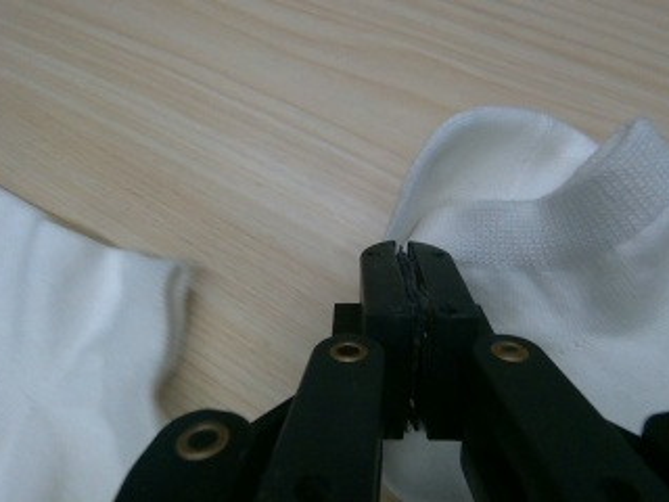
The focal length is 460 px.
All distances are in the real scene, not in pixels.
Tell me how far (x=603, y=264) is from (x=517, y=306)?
20 mm

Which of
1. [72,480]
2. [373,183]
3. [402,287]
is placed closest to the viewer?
[402,287]

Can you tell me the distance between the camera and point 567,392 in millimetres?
58

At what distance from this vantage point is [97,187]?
142mm

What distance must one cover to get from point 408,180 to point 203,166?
0.065m

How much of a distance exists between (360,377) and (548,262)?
0.054 metres

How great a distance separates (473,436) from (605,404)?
3.3 cm

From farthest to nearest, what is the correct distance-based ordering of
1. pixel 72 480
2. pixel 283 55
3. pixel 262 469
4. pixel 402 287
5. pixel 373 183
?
pixel 283 55 > pixel 373 183 > pixel 72 480 > pixel 402 287 > pixel 262 469

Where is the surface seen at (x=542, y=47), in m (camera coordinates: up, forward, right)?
(0.069, 0.149, 0.071)

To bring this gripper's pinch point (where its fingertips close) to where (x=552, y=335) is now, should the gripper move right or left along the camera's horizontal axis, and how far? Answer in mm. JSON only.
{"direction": "right", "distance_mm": 29}

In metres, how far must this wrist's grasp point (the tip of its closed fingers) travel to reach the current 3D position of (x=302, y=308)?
0.027

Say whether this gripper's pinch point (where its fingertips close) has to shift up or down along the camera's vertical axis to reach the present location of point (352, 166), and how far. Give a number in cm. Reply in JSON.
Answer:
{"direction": "up", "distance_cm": 3.2}

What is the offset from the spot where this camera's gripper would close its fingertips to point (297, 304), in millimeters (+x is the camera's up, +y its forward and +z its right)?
(-8, 9, -25)

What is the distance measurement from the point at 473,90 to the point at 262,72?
0.071 m

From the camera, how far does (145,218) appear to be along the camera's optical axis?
0.447 feet

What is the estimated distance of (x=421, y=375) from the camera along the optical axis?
75mm

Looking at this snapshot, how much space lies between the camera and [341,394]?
0.198 ft

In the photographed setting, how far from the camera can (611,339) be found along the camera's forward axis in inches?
3.46

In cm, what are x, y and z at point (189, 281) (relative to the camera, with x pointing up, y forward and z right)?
(-0.8, 12.6, -3.9)

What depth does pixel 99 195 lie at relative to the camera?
0.141m

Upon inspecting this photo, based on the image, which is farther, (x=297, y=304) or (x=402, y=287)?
(x=297, y=304)

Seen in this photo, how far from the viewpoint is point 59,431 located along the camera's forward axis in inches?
4.45

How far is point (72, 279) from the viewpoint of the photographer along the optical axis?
13.0 centimetres

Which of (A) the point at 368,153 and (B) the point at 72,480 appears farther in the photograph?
(A) the point at 368,153

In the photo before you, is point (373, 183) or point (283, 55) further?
point (283, 55)

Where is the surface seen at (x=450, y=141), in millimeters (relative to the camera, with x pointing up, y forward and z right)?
(28, 114, 30)

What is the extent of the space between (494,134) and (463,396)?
0.231 ft
